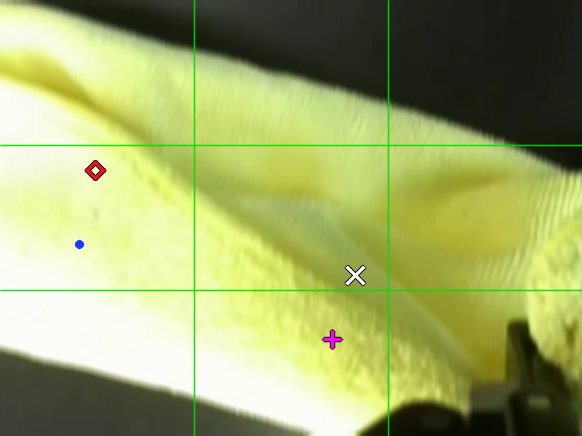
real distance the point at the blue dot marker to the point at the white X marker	3.6 in
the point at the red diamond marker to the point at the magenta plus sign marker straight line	3.7 in
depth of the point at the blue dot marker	9.9 in
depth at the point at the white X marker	8.6 in
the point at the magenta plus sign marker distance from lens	8.0 in
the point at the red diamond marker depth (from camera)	9.6 in
